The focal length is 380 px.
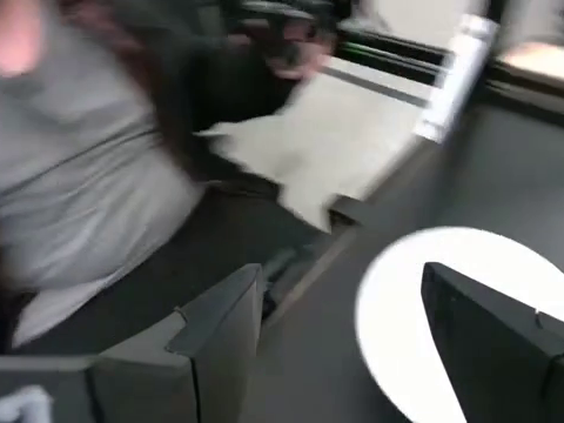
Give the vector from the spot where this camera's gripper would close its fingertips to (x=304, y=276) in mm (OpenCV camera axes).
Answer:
(6, 45, 263)

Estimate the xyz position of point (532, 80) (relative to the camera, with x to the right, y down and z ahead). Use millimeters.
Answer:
(345, -181, 500)

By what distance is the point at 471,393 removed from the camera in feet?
0.255

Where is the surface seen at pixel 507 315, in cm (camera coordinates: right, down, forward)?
(4.3, 2.0, 6.9)

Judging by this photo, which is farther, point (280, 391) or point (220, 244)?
point (220, 244)

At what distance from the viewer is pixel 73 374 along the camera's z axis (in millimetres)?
36

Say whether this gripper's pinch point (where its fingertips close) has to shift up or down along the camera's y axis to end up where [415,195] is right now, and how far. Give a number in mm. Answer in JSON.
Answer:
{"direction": "up", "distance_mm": 37}

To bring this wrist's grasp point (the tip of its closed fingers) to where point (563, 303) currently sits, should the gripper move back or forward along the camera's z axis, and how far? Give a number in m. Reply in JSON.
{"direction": "forward", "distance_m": 0.133}

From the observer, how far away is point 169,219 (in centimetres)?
67.7

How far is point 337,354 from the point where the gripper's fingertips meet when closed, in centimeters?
23.4

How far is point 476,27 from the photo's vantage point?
44.9 centimetres

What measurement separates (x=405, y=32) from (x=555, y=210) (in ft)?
1.345

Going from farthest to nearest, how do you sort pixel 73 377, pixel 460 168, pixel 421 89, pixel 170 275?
pixel 170 275 > pixel 421 89 > pixel 460 168 > pixel 73 377

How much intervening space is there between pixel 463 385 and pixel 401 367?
0.601 feet

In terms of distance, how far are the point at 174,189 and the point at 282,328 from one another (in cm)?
40.1

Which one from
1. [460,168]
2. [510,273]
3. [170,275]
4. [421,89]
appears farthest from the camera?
[170,275]

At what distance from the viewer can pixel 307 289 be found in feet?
1.186

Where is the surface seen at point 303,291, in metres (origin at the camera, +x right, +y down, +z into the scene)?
(0.021, 0.077, 0.361)

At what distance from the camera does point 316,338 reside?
1.079 feet

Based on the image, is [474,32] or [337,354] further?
[474,32]

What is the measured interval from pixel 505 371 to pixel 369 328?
0.618 ft

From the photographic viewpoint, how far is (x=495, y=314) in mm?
70

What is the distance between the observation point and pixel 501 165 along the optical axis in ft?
1.412

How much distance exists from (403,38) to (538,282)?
503 mm

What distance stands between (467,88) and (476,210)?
0.636 ft

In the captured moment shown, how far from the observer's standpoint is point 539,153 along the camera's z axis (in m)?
0.432

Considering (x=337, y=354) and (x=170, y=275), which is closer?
(x=337, y=354)
